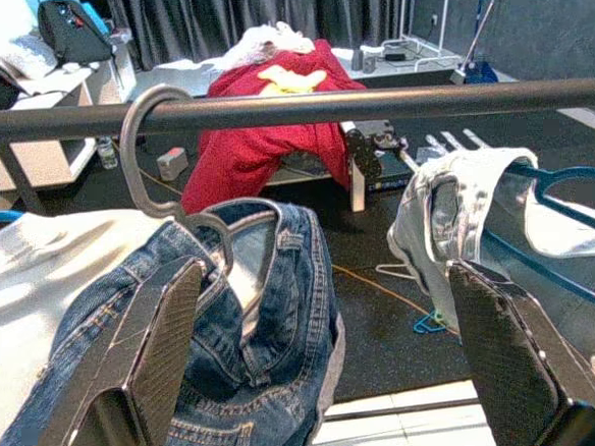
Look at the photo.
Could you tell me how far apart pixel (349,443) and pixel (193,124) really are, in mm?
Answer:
922
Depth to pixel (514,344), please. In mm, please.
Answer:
80
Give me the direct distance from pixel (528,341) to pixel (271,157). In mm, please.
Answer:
1144
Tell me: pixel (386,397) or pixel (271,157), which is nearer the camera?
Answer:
pixel (386,397)
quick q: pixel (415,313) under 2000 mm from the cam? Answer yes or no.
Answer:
yes
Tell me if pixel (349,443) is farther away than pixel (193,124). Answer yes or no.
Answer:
yes
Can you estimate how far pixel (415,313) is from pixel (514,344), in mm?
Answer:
1144
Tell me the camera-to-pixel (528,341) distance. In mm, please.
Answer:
77
